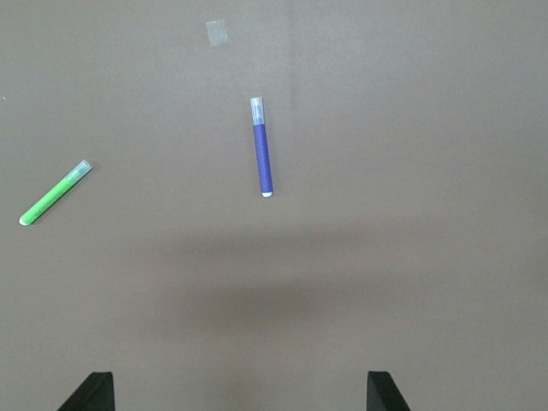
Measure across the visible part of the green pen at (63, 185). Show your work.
Real size: about 13.4 cm
Opposite edges: (21, 224), (89, 163)
Size in pixels = sqrt((89 - 21)^2 + (224 - 163)^2) = 91 px
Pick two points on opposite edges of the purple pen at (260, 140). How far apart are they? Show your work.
Real size: about 13.2 cm
Opposite edges: (255, 97), (267, 196)
Size in pixels = sqrt((267 - 255)^2 + (196 - 97)^2) = 100 px
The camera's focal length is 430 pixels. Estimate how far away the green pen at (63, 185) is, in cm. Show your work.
Distance = focal length * real size / size in pixels = 430 * 13.4 / 91 = 63.3 cm
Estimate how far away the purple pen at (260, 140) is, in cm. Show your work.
Distance = focal length * real size / size in pixels = 430 * 13.2 / 100 = 56.8 cm
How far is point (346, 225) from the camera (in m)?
0.599
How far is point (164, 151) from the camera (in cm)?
58.6
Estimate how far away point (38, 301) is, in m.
0.642
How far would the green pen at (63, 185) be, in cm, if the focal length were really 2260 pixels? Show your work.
Distance = focal length * real size / size in pixels = 2260 * 13.4 / 91 = 332.8 cm
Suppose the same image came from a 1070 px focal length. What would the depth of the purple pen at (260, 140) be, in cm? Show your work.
Distance = focal length * real size / size in pixels = 1070 * 13.2 / 100 = 141.2 cm
